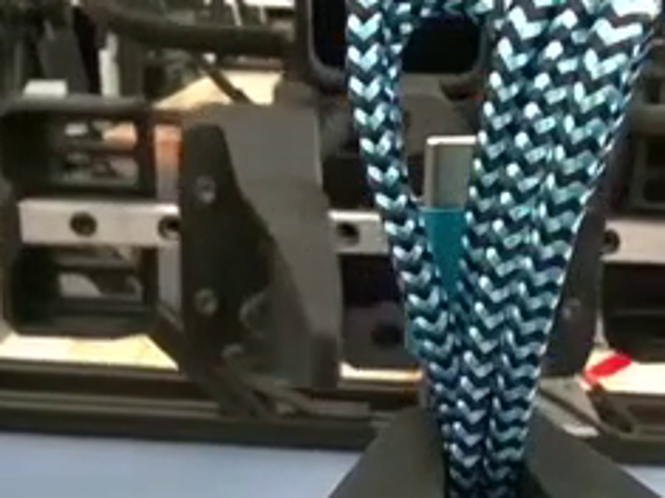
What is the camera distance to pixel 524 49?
0.268 ft

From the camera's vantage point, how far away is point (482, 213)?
0.086 metres

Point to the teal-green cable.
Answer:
(476, 224)

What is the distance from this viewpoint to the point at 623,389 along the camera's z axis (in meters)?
0.630

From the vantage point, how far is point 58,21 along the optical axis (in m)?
1.910

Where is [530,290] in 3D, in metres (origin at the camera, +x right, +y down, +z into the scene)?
(0.019, 0.004, 0.086)

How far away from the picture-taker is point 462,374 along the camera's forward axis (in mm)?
89

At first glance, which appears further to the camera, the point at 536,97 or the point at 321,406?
the point at 321,406

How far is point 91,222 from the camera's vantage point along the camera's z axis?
0.686ft

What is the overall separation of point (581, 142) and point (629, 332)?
140 mm

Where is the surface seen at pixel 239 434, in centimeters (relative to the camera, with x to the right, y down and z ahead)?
(-5.8, 11.7, 58.0)

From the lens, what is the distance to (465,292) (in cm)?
8.8

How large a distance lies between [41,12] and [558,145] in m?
1.878

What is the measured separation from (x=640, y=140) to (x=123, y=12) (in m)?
0.114

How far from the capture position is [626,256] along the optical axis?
7.95 inches
